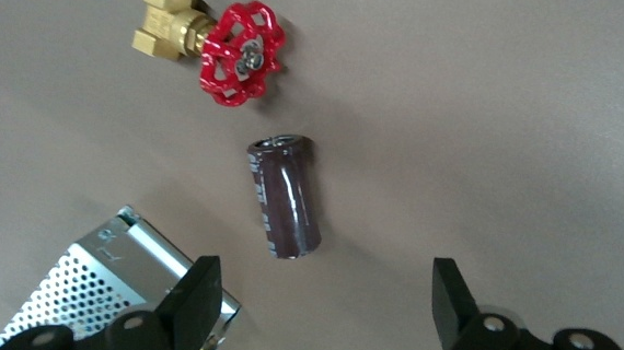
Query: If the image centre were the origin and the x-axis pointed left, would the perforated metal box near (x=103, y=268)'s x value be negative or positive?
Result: Positive.
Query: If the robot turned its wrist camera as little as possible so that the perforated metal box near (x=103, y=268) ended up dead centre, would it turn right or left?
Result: Left.
